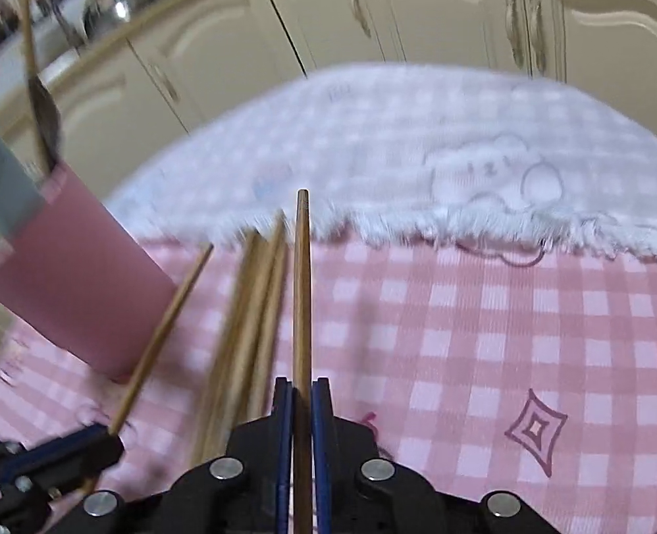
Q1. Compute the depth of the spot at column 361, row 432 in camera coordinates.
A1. ~92mm

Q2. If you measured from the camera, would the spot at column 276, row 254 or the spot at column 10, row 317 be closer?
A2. the spot at column 276, row 254

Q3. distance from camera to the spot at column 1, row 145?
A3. ~113mm

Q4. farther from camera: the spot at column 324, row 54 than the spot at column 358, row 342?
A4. yes

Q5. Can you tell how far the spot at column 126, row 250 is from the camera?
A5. ~203mm

